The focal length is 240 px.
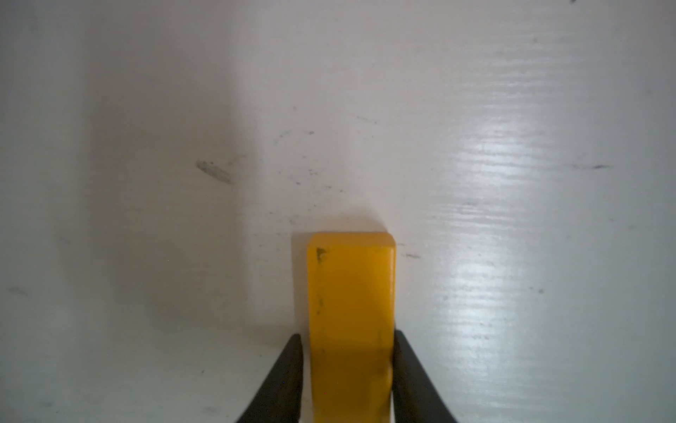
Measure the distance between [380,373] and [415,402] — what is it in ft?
0.066

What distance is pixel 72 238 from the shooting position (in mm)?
100

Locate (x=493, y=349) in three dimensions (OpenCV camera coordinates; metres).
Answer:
(0.062, 0.054, 0.097)

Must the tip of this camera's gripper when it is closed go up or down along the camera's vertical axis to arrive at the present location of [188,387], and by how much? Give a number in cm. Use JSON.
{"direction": "down", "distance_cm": 2.5}

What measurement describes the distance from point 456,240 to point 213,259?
98 millimetres

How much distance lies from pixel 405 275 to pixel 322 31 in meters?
0.089

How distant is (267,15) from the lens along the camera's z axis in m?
0.083

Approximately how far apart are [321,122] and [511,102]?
0.068 metres

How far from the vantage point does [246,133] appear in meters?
0.089

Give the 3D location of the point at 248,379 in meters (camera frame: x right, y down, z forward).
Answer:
(-0.042, 0.071, 0.105)

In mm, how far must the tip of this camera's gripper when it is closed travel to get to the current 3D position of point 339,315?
23

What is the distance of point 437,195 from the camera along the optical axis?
0.089 metres

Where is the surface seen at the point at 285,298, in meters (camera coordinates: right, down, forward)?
(-0.023, 0.035, 0.098)

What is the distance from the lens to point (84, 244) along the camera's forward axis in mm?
100

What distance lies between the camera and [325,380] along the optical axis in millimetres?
84

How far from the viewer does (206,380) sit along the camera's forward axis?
0.106m

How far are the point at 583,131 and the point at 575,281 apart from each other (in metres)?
0.053

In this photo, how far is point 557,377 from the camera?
0.097 m

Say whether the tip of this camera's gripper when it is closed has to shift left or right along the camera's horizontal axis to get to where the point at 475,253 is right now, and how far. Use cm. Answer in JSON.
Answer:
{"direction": "right", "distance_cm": 5.1}

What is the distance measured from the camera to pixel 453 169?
8.8 centimetres

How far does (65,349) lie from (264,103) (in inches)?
5.43

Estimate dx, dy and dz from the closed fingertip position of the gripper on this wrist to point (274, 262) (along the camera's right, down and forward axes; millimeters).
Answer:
(-28, -30, 1)

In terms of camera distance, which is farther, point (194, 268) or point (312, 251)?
point (194, 268)
